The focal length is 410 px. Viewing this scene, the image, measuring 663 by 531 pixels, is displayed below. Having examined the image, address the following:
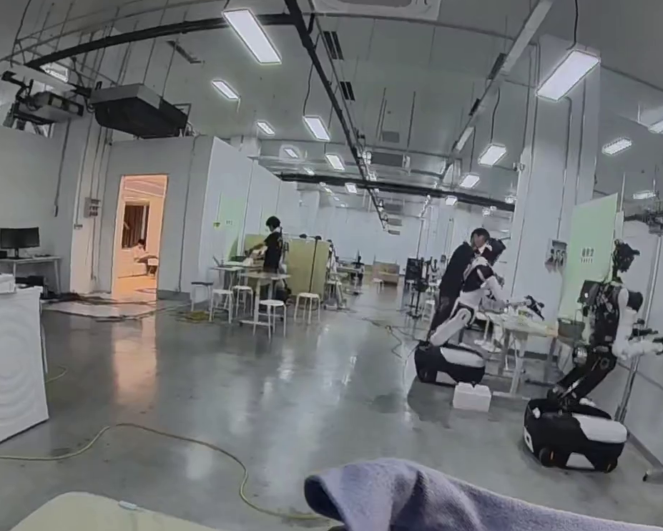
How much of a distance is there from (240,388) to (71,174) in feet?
17.78

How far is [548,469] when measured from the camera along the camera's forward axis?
202.5 cm

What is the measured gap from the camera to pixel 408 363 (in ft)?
14.00

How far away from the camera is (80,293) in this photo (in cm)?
621.6

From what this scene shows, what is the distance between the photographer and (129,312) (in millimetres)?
5318

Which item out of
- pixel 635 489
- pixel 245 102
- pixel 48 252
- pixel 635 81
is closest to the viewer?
pixel 635 489

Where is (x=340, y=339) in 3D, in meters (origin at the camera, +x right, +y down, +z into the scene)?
(0.105, 0.933, 5.071)

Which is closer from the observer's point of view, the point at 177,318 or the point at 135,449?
the point at 135,449

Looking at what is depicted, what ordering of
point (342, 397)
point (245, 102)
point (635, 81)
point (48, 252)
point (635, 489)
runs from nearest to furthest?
point (635, 489), point (342, 397), point (635, 81), point (48, 252), point (245, 102)

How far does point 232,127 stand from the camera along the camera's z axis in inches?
283.03

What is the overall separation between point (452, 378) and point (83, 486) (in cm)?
304.6

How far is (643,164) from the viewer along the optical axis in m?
5.59

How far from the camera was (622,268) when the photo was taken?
2167 millimetres

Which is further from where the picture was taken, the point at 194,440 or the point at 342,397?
the point at 342,397

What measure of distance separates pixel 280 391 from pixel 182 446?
1.19m

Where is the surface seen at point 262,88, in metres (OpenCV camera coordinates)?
(-1.241, -3.150, 6.798)

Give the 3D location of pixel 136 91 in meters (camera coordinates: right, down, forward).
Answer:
(-2.870, -2.684, 5.374)

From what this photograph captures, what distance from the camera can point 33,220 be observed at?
5.75 m

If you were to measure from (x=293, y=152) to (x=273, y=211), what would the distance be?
1184 millimetres

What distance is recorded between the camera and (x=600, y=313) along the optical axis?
2172 millimetres

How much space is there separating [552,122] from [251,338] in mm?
5169

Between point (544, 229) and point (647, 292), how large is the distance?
264.0 centimetres

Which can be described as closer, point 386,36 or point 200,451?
point 200,451
